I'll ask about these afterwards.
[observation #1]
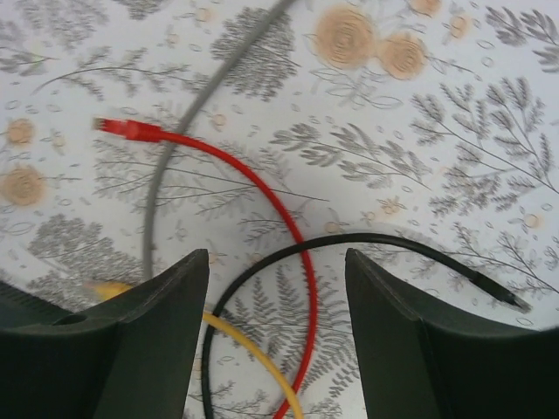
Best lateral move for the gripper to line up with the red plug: left.
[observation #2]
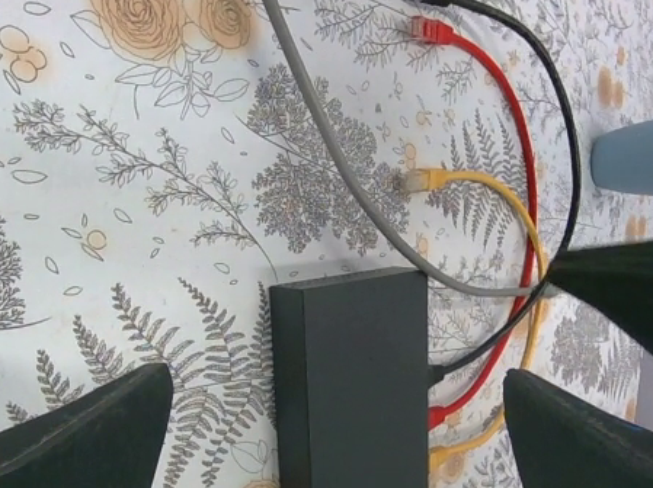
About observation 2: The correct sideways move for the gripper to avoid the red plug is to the left.
